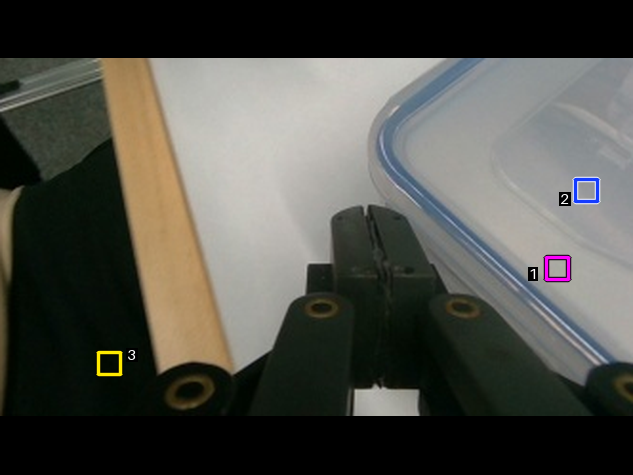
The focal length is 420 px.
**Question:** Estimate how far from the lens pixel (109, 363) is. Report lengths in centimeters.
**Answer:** 24.6

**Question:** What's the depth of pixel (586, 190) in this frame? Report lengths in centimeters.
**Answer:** 17.0

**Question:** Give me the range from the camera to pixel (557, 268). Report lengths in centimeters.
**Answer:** 15.9

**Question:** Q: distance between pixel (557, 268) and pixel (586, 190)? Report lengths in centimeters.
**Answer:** 3.9

